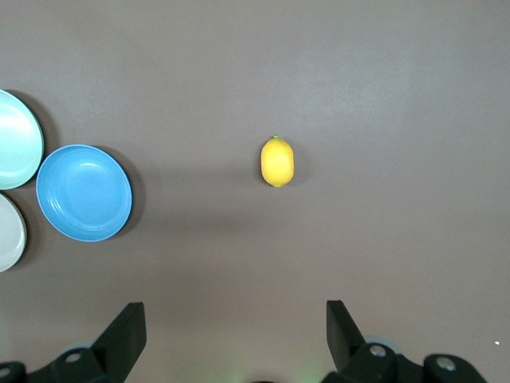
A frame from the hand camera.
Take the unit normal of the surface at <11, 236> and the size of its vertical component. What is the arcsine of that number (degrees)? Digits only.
89
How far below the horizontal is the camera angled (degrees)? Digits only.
78
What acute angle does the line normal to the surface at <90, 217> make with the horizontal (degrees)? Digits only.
88
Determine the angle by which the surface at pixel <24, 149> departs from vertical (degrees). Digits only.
88
